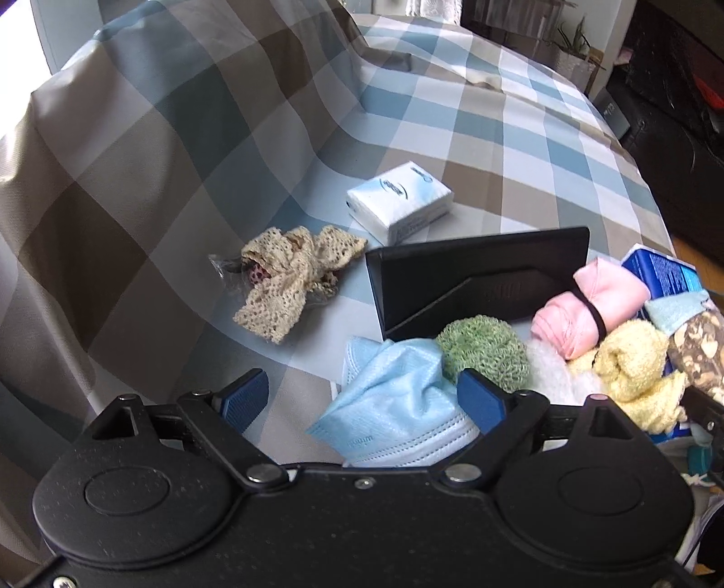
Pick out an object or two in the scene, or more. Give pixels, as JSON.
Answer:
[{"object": "blue mask", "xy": [389, 407]}]

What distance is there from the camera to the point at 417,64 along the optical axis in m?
0.432

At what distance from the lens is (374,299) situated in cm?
23.6

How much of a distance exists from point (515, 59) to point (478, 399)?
68.6 cm

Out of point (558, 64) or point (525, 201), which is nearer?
point (525, 201)

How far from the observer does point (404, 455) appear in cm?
13.4

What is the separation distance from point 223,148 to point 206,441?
19.5 cm

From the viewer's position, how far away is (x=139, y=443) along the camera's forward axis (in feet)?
0.197

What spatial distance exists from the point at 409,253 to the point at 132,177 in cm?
16.4

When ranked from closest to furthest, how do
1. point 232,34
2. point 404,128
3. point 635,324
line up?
point 635,324 → point 232,34 → point 404,128

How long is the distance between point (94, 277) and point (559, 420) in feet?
0.651

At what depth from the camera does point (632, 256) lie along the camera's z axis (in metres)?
0.215

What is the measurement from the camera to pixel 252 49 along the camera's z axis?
0.672 feet

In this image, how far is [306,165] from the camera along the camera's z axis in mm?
284

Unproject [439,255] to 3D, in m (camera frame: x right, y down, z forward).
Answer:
(0.044, -0.024, 0.199)

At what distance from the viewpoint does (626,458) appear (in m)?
0.053

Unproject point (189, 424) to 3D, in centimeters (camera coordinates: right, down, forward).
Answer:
(-4.7, 3.4, 7.6)

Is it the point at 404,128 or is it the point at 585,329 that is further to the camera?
the point at 404,128
